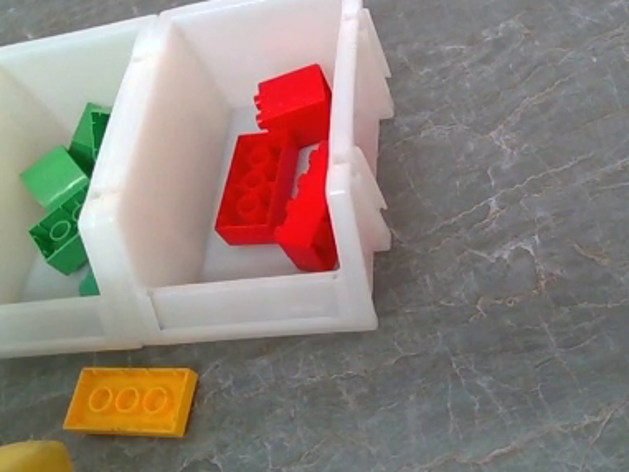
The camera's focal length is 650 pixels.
What's the length of the vector from the green lego seen at (53, 179) to the orange lego seen at (119, 401), in cm? Roughly is fine. Digits only.
15
Looking at the picture, what's the actual width of the orange lego seen at (119, 401), in cm? Roughly is fine. Digits only.
3
From this photo, how wide is the green lego seen at (53, 179), in cm? Roughly is fine. Digits only.
3
Which is closer: the orange lego seen at (119, 401), the green brick seen at (89, 129)?
orange lego
